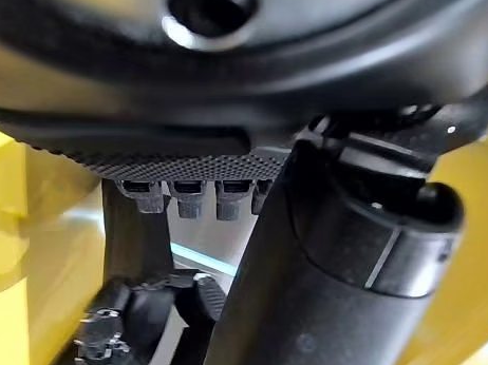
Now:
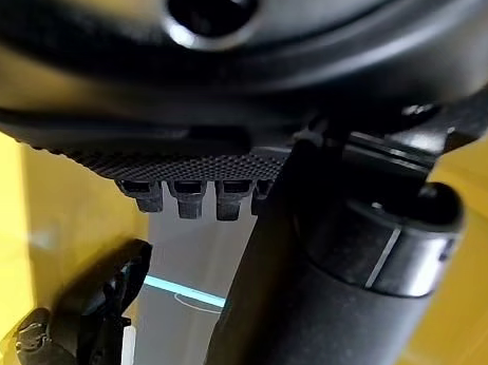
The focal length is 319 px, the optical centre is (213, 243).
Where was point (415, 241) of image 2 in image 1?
on the gripper
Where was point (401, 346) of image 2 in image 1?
on the gripper
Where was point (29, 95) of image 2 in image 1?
on the gripper
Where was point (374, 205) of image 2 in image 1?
on the gripper
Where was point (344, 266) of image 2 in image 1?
on the gripper
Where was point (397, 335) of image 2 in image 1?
on the gripper
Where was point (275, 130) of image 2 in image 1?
on the gripper
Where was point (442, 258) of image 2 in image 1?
on the gripper
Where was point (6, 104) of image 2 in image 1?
on the gripper
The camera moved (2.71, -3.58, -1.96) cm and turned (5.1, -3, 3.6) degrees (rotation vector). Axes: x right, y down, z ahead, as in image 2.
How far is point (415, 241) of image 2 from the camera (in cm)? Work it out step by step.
In image 1: it moves with the camera, so can't triangulate
Depth ≈ 5.7 cm
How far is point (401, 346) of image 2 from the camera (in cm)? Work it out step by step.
In image 1: it moves with the camera, so can't triangulate
Depth ≈ 7.4 cm
